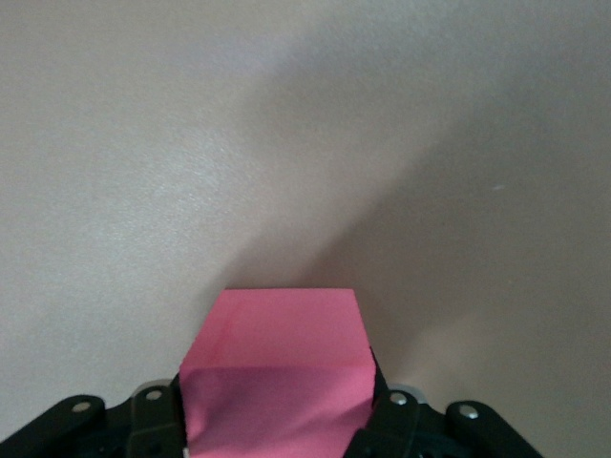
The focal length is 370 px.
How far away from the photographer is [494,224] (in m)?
0.163

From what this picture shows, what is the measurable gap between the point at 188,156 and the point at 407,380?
5.74 inches

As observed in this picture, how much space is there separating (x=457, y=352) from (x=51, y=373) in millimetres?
198

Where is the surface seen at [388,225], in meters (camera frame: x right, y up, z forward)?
(0.035, 0.003, 0.163)

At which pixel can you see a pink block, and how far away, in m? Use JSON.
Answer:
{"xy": [278, 373], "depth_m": 0.111}

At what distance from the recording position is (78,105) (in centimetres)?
15.1

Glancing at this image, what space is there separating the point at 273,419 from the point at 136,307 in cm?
9.2

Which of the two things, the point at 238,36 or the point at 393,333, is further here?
the point at 393,333

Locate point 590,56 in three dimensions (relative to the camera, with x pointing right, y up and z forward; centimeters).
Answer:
(11.4, 7.1, 14.8)

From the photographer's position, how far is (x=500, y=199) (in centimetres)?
16.1

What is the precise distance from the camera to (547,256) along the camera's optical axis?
6.56 inches

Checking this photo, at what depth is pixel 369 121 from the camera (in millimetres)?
153

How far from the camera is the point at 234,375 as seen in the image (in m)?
0.111

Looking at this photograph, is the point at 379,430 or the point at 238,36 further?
the point at 238,36

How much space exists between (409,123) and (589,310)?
0.124 meters

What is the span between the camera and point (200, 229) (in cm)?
16.3

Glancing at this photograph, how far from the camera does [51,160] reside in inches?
6.14

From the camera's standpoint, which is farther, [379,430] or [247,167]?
[247,167]
